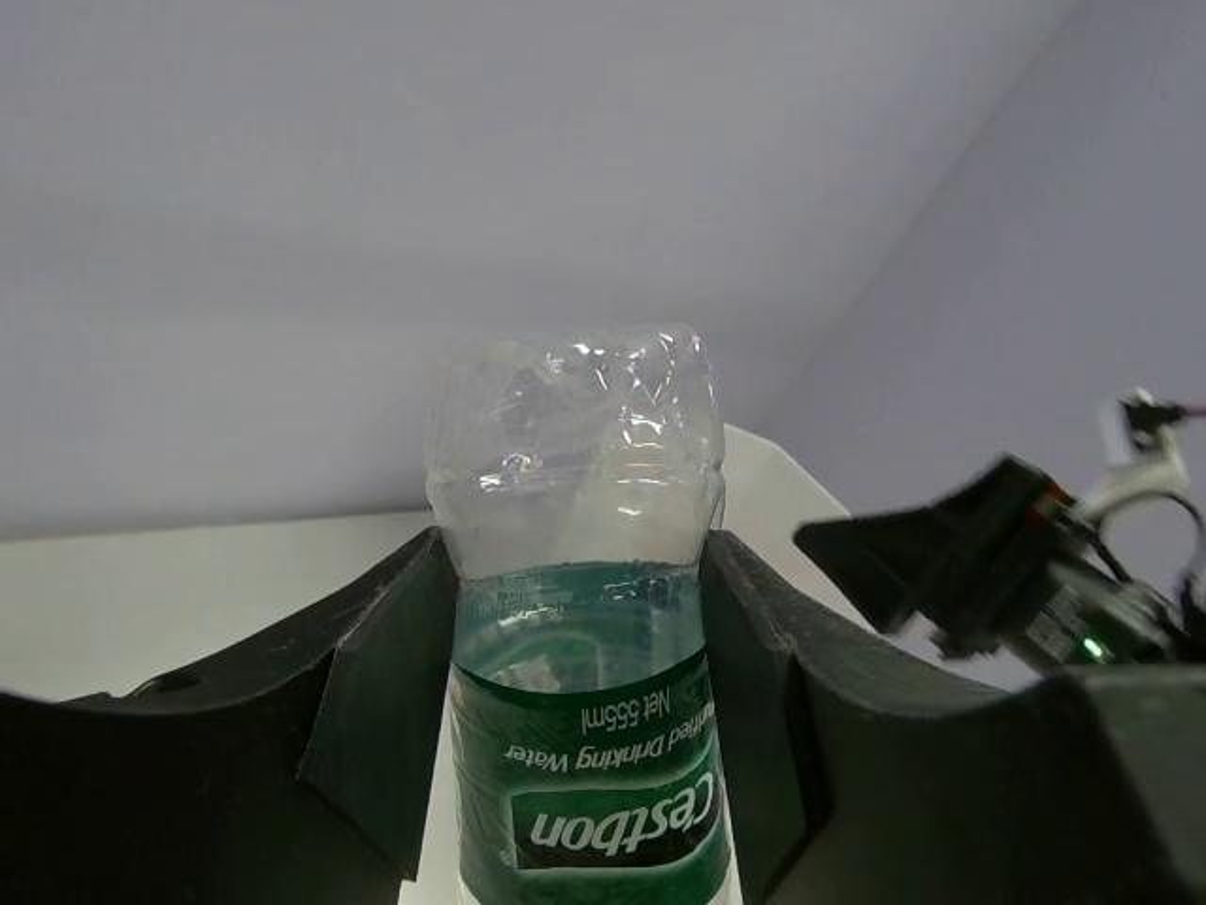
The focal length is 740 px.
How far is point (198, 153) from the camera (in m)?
0.42
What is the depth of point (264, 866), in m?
0.07
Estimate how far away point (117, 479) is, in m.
0.56
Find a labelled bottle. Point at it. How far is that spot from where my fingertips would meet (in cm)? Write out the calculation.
Where the fingertips would meet: pixel (579, 543), depth ~ 14.9 cm
Labelled bottle: pixel (575, 447), depth ~ 13.8 cm
Forward = object depth - fingertip depth = 13.8 - 14.9 = -1.1 cm
Right of the fingertips ~ 0.0 cm
Down from the fingertips ~ -1.9 cm
Straight-line distance = sqrt(forward**2 + right**2 + down**2) = sqrt((-1.1)**2 + 0.0**2 + (-1.9)**2) = 2.2 cm
